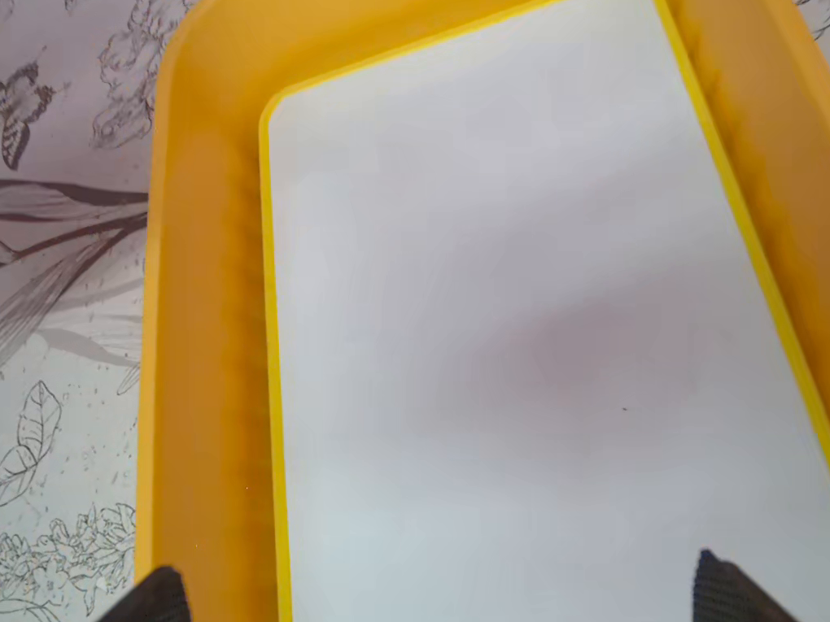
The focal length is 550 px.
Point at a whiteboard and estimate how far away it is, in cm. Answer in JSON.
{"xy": [548, 420], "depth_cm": 22.8}
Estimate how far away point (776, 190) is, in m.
0.205
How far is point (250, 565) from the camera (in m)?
0.220
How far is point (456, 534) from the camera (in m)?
0.222
